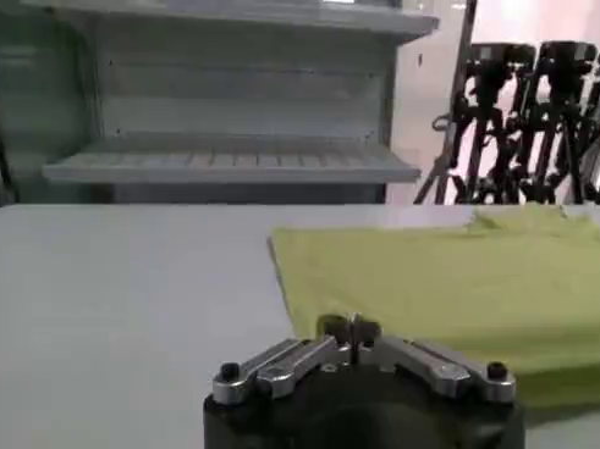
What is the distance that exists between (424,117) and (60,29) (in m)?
1.10

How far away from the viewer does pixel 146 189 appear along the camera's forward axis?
51.73 inches

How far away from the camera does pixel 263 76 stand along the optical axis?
1.25 metres

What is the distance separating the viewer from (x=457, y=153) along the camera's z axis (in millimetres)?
1308

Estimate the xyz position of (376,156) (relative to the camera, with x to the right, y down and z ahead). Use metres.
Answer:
(0.222, -0.194, 1.151)

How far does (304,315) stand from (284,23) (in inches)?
31.02

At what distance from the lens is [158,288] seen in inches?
14.29

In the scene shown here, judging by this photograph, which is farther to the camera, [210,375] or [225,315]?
[225,315]

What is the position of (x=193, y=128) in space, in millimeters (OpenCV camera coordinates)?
(-330, -299, 1288)

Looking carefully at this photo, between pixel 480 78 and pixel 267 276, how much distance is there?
3.423 feet

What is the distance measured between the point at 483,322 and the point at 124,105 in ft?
4.03

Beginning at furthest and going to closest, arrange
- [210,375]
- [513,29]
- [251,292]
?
1. [513,29]
2. [251,292]
3. [210,375]

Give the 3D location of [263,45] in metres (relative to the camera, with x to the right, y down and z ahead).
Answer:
(-0.108, -0.537, 1.224)

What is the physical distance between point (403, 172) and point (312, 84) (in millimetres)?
451

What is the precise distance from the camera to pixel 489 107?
1.15 meters

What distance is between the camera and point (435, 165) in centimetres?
136.7

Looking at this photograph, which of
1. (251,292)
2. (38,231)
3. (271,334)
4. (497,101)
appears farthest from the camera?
(497,101)

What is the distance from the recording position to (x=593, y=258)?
437 millimetres

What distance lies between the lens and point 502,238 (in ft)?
1.58

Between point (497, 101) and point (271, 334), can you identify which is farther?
point (497, 101)

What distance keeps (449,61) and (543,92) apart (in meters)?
0.32

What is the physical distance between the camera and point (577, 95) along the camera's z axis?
1.25 meters

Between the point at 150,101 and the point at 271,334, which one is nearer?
the point at 271,334
